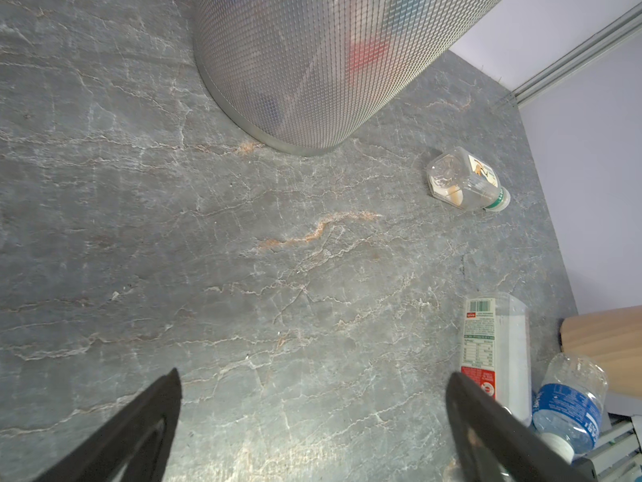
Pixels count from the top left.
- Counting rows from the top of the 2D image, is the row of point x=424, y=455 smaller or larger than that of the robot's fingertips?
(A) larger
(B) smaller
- A
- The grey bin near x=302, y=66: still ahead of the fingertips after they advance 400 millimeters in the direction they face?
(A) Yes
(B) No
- B
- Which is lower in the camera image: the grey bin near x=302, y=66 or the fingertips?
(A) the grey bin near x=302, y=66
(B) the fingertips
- B
